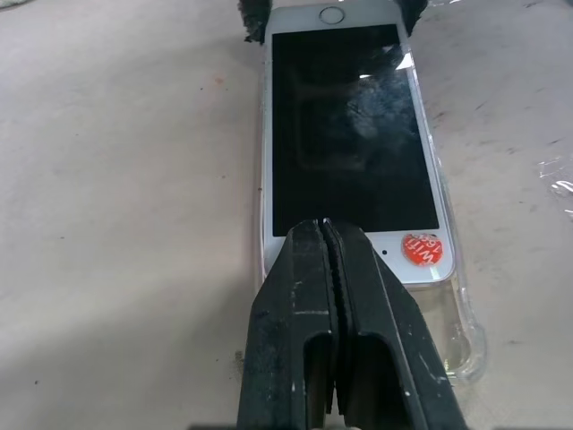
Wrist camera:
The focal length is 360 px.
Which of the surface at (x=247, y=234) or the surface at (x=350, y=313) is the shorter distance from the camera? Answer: the surface at (x=350, y=313)
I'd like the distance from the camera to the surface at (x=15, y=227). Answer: 11.9 cm
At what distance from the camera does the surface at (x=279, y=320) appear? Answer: 6.0 cm
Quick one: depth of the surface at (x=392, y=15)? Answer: 13.8 cm
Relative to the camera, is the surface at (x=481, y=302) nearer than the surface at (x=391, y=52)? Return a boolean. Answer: true
